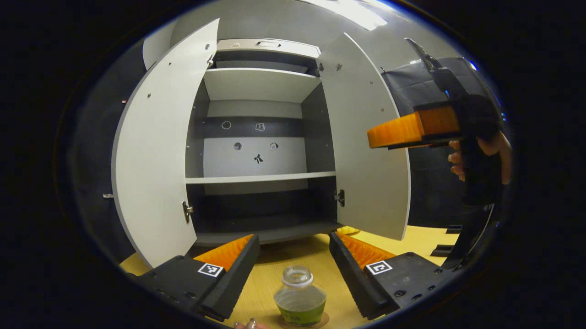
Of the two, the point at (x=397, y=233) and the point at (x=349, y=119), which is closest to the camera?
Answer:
The point at (x=397, y=233)
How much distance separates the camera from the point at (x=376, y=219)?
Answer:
31.2 centimetres
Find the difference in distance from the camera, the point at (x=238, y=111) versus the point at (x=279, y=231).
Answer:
19.8 centimetres
